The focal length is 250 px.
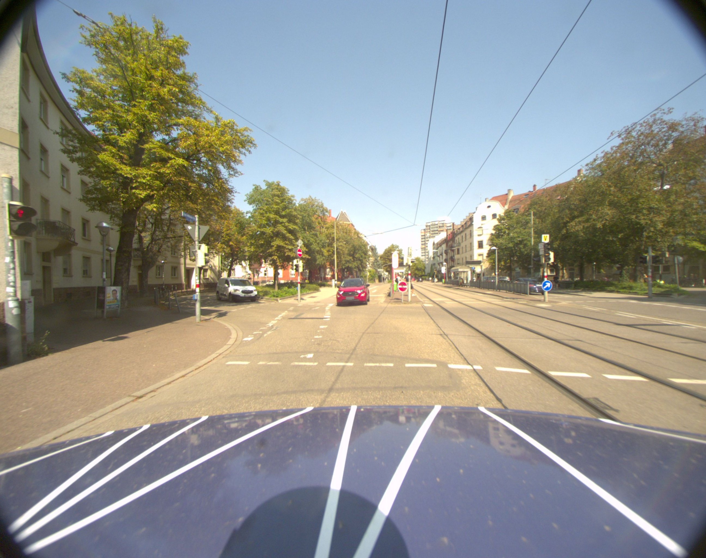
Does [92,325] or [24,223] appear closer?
[24,223]

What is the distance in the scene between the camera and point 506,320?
923 centimetres

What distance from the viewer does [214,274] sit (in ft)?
142

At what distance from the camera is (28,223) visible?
425 centimetres

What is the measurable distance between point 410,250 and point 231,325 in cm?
1036

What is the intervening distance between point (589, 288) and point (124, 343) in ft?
107

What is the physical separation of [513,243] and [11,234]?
4283 centimetres

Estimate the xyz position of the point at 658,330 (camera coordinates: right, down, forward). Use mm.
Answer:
(8803, 1411, 7171)

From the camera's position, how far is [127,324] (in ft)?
30.3

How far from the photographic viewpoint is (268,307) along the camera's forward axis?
15.4m

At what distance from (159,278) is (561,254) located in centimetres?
5221

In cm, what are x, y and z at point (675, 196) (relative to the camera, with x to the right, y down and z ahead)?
(2356, -624, 1817)

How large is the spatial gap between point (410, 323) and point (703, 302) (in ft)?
60.3

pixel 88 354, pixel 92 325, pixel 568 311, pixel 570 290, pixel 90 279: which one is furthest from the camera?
pixel 570 290

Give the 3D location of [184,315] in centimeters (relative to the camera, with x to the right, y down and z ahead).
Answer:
(-820, 164, 1199)

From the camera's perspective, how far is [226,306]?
16.1m

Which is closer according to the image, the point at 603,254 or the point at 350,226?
the point at 603,254

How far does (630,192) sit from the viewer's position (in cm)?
1775

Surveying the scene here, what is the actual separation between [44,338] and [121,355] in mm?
3237

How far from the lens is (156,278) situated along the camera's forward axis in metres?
31.3

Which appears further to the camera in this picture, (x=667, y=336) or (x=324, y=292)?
(x=324, y=292)

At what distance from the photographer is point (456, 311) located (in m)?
11.8

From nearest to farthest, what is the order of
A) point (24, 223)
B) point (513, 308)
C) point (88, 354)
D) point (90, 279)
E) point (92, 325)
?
point (24, 223)
point (88, 354)
point (92, 325)
point (513, 308)
point (90, 279)
